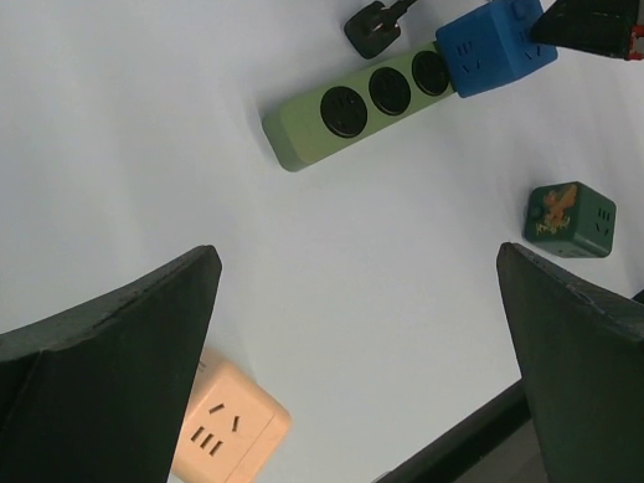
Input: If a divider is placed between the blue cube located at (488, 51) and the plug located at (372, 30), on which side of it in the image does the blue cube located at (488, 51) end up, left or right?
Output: right
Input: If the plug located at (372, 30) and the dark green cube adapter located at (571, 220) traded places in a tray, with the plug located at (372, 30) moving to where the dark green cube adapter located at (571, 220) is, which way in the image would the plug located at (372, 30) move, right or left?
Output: right
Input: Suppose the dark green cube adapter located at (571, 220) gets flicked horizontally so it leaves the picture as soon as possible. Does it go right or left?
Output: right
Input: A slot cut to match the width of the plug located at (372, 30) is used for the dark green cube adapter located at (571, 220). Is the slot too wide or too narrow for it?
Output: too narrow
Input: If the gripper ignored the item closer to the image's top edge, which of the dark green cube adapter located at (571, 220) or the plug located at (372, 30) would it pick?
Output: the dark green cube adapter
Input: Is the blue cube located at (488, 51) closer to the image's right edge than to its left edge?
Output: yes
